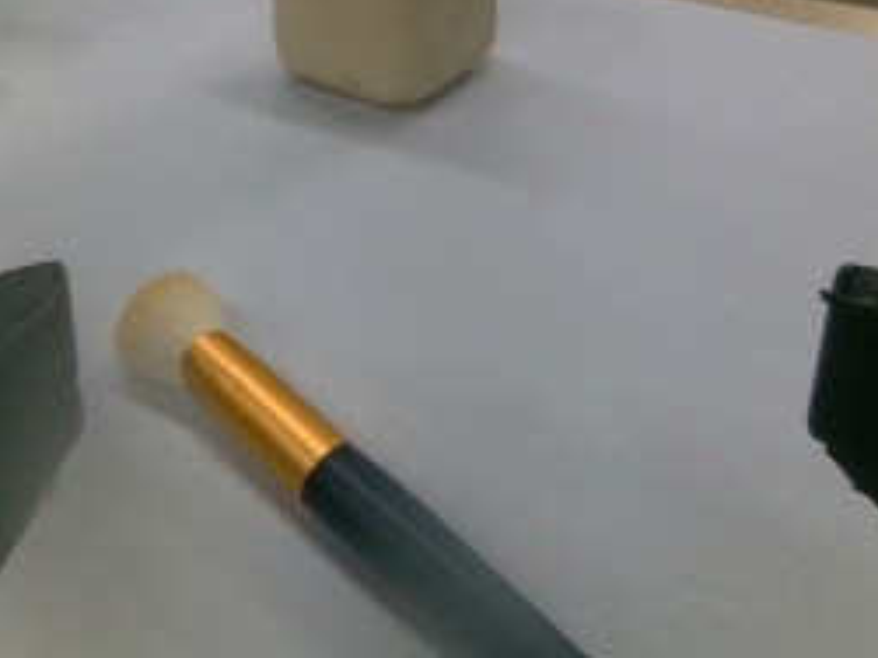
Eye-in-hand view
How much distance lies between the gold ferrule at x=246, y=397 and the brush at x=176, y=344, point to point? 0.024 m.
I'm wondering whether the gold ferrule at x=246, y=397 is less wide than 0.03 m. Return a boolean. True
